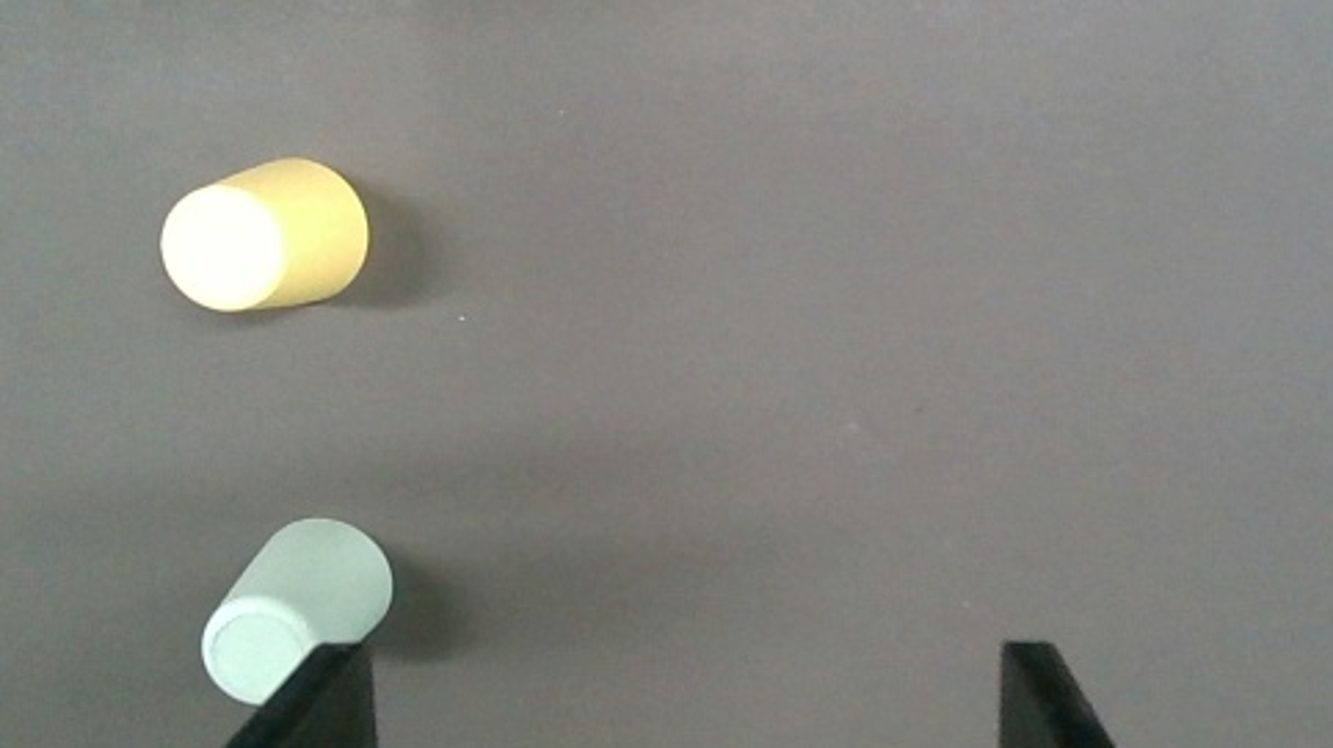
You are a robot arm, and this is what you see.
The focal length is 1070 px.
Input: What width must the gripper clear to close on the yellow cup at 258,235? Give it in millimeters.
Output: 65 millimeters
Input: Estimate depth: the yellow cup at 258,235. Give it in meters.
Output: 0.478 meters
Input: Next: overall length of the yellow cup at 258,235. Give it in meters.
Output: 0.105 meters
